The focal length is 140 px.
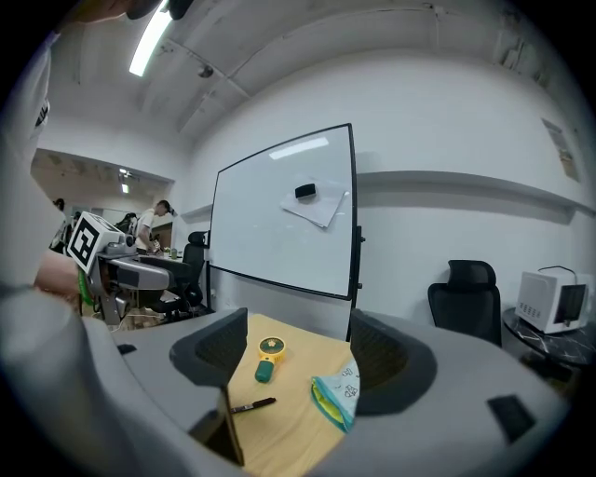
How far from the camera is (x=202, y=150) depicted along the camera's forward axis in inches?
72.56

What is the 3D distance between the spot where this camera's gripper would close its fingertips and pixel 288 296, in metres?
1.015

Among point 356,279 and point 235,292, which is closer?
point 356,279

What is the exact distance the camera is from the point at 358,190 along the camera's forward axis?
0.848 m

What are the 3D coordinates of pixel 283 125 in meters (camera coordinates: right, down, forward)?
(-0.126, -1.005, 1.004)

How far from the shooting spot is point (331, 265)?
617 millimetres

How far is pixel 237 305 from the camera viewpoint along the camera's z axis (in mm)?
1330

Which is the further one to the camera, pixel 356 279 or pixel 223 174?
pixel 223 174

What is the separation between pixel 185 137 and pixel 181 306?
9.943 ft

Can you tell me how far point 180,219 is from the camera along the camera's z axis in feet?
6.764

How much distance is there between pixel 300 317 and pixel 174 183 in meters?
2.957

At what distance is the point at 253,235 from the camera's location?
855 millimetres

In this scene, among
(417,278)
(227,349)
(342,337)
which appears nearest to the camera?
(227,349)

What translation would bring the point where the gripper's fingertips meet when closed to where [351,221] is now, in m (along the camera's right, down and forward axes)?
(0.239, -0.141, 0.478)

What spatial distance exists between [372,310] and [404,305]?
0.202 metres

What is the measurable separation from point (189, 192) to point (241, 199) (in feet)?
5.765

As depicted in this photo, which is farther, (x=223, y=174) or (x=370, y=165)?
(x=223, y=174)

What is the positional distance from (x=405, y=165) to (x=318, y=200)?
52.4cm

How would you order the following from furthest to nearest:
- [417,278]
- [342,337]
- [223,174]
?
1. [223,174]
2. [342,337]
3. [417,278]

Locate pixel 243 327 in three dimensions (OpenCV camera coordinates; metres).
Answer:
(-0.036, 0.057, 0.081)

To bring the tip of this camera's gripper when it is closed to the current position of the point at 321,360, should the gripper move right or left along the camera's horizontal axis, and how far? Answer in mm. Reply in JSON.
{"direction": "right", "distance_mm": 74}

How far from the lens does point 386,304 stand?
732 millimetres

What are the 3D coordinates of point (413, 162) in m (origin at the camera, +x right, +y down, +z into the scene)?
(0.611, -0.421, 0.564)

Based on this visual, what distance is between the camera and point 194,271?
1279mm

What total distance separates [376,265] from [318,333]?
62.3 centimetres

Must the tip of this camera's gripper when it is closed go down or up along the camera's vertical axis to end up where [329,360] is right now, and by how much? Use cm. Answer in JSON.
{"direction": "down", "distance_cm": 28.2}

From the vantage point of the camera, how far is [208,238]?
1.140 m
